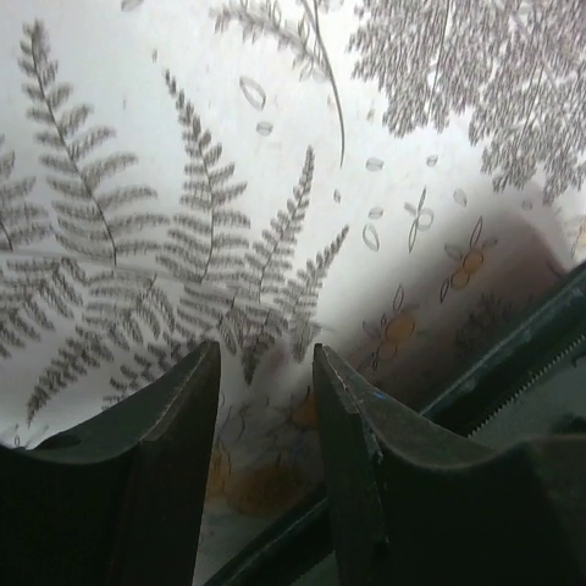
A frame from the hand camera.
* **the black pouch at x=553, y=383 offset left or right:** 12.3 centimetres right
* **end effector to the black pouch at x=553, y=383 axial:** 2.1 centimetres
